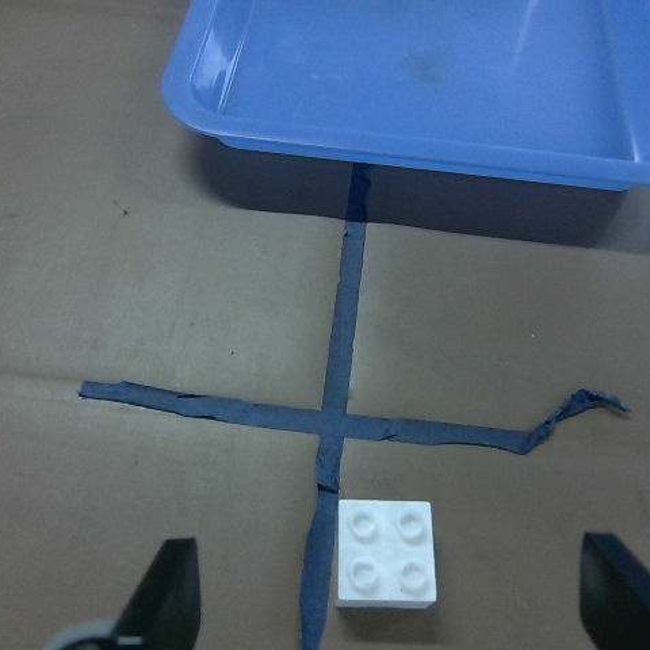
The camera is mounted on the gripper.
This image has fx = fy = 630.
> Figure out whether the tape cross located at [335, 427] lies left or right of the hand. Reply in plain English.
Compared with the jaws, the tape cross located at [335, 427] is off to the left.
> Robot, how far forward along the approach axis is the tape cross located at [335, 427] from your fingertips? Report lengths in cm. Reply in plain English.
The gripper's remaining advance to be level with the tape cross located at [335, 427] is 9.3 cm.
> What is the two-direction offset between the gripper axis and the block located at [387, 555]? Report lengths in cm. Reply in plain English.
The in-plane displacement from the gripper axis to the block located at [387, 555] amounts to 0.4 cm to the right and 2.3 cm down.
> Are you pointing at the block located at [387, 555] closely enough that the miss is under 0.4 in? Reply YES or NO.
NO
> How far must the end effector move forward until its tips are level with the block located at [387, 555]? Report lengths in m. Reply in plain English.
Along the gripper's pointing direction, the block located at [387, 555] lies ahead of the fingertips by 0.044 m.
